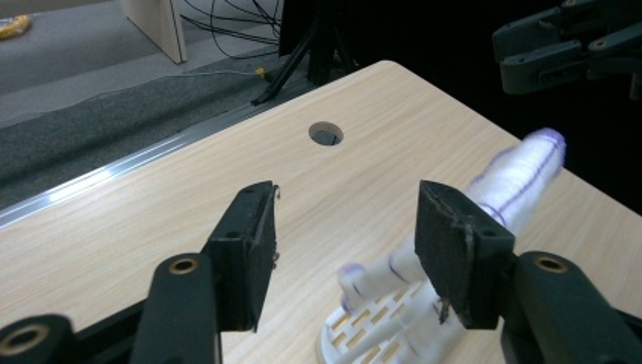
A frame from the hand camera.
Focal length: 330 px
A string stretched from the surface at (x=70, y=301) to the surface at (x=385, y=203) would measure 32 cm.
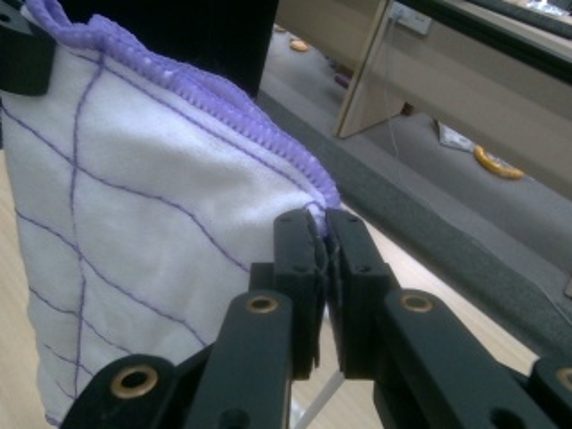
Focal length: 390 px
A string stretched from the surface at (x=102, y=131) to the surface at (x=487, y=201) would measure 202 cm.
